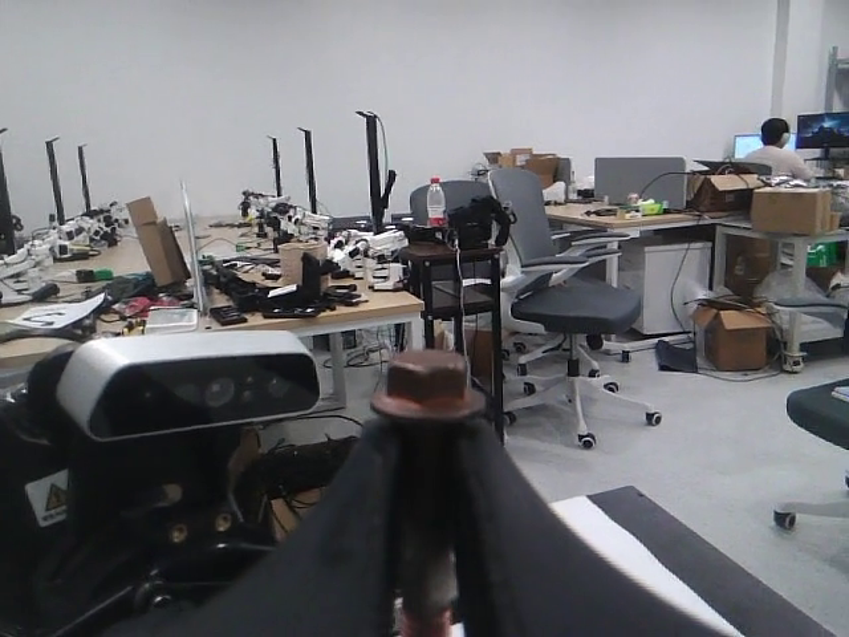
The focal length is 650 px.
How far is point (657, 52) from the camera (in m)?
4.663
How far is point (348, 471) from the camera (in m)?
0.095
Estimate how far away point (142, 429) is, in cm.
19.1
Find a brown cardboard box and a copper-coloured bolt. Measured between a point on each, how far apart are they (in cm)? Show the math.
Brown cardboard box: pixel (735, 332), depth ≈ 299.2 cm
Copper-coloured bolt: pixel (426, 381), depth ≈ 11.7 cm
Difference in the image plane ≈ 143.3 cm
Depth difference = 299.2 - 11.7 = 287.5 cm
Straight-line distance = √(difference in the image plane² + depth difference²) = √(143.3² + 287.5²) = 321.2 cm
